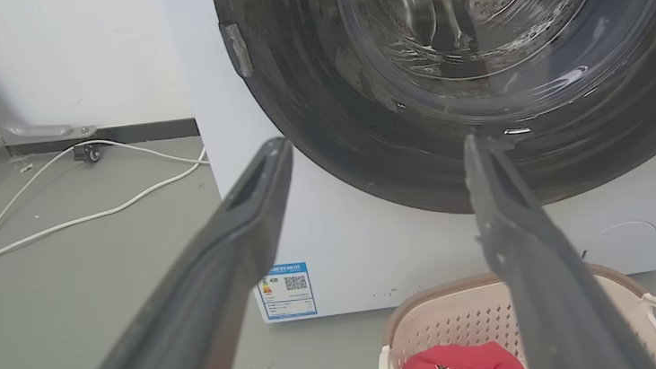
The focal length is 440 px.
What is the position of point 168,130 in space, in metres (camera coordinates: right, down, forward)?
(-0.418, -0.146, 1.220)

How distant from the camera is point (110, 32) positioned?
1.037 m

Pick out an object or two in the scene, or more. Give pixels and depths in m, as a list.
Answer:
- basket (446, 329): 0.556 m

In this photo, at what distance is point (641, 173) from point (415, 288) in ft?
1.111

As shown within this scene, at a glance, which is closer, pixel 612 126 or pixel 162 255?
pixel 612 126

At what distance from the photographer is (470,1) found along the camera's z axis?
43.3 centimetres

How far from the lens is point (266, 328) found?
72.6 cm

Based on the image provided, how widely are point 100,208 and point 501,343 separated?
87.4 centimetres

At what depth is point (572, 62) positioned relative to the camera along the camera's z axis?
0.431 meters

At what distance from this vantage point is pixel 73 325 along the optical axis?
2.653ft

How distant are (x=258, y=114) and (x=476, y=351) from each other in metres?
0.365

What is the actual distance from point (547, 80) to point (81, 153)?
115.7 centimetres

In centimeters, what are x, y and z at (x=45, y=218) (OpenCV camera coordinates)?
(-61.1, 7.0, 105.1)

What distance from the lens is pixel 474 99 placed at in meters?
0.466

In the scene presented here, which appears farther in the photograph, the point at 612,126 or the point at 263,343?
the point at 263,343

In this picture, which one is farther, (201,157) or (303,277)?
(201,157)

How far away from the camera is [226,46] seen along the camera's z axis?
1.247 ft

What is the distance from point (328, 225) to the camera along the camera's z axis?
565mm
